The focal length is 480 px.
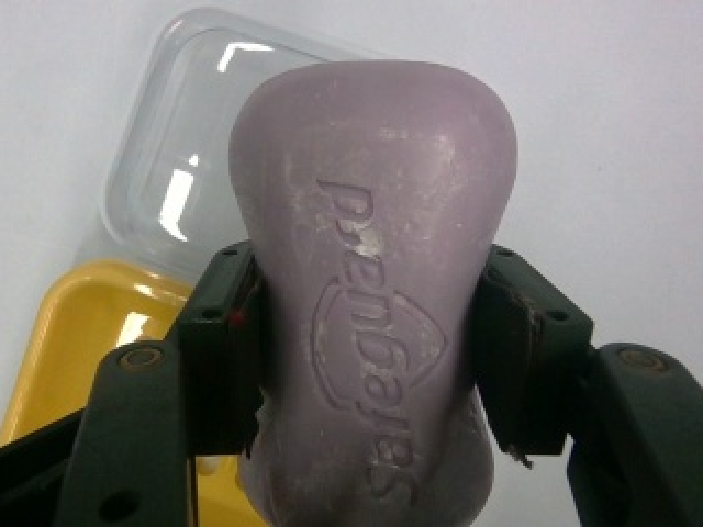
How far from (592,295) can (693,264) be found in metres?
0.04

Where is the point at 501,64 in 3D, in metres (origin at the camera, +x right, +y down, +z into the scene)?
(0.056, -0.075, 0.184)

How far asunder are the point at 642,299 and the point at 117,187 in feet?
0.68

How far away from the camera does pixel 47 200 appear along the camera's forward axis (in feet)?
0.60

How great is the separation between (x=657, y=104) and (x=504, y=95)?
0.06m

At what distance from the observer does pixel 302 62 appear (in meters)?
0.18

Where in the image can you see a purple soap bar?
(376, 273)

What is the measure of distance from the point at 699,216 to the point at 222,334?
190 mm

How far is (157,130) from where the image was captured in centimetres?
18.2

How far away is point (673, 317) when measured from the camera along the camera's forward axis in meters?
0.19

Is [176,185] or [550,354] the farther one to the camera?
[176,185]

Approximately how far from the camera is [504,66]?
0.18m

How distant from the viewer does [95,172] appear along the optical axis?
18.2 cm

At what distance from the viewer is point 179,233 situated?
0.18m

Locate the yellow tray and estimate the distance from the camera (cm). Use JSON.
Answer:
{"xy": [88, 330], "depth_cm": 16.4}

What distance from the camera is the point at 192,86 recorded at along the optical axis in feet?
0.60

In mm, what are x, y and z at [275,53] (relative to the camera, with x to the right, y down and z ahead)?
(-30, -81, 182)

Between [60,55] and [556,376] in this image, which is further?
[60,55]
